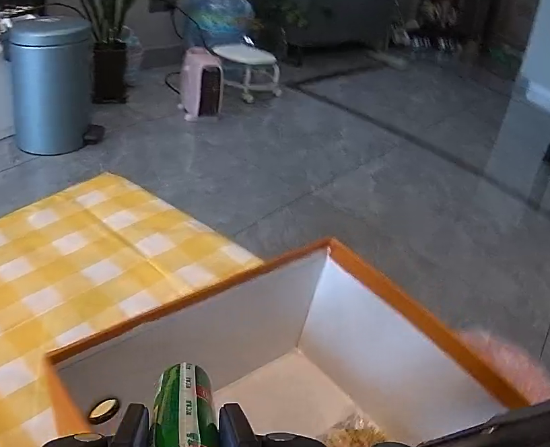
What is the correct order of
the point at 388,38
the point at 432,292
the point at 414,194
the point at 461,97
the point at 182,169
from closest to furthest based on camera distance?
the point at 432,292 < the point at 182,169 < the point at 414,194 < the point at 461,97 < the point at 388,38

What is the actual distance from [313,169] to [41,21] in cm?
95.6

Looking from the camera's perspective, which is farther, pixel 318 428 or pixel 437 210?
pixel 437 210

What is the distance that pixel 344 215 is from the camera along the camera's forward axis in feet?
4.720

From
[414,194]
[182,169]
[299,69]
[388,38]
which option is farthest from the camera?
[388,38]

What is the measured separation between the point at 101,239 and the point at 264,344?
0.681ft

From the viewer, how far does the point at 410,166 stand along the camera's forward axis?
1832 millimetres

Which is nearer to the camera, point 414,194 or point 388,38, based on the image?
point 414,194

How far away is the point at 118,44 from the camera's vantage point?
5.641 feet

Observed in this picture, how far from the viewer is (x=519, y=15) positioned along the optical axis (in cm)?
475.1

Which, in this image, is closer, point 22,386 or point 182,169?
point 22,386

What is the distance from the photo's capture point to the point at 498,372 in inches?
10.82

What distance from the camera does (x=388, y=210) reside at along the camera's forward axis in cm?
151.7

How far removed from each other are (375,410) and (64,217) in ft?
1.132

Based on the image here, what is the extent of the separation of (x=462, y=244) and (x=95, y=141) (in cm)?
117.3

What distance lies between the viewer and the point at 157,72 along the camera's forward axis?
7.018 feet

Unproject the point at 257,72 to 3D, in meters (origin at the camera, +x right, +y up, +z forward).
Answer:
(-0.057, 0.626, 2.023)

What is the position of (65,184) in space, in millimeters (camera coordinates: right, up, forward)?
(-570, 120, 1304)

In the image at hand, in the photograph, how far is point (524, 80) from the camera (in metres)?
3.802

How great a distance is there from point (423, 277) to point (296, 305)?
3.309ft

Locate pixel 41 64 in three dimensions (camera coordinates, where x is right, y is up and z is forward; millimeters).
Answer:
(-628, 467, 1254)

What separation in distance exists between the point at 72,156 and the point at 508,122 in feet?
8.139

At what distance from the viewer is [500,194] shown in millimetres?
1841
